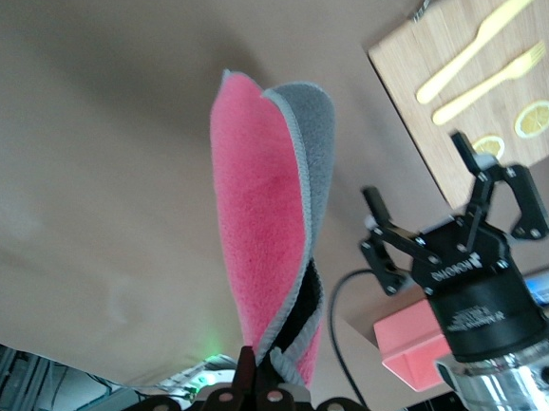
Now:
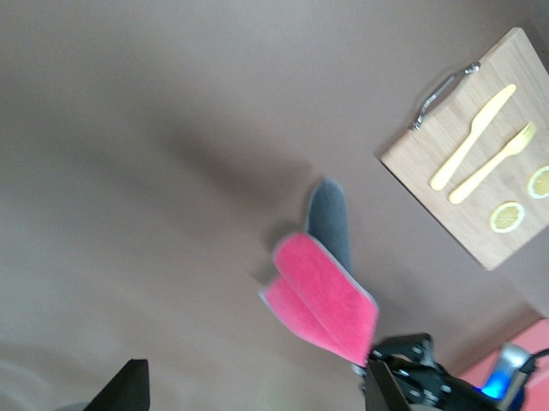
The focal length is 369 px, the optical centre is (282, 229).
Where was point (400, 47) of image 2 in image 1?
out of view
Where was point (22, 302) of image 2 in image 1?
out of view
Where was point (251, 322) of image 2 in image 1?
[194, 221]
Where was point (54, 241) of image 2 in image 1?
out of view
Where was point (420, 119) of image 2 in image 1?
[423, 7]
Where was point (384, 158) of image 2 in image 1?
[372, 52]
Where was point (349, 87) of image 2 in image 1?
out of view
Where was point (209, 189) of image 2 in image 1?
[159, 46]
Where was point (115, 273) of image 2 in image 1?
[35, 136]
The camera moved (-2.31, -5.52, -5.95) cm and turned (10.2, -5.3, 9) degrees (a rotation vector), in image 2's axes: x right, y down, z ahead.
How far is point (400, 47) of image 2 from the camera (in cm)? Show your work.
Same point in image 1: out of view, so can't triangulate
Estimated depth: about 47.2 cm
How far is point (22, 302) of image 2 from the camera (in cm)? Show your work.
Same point in image 1: out of view, so can't triangulate
Estimated depth: about 57.4 cm
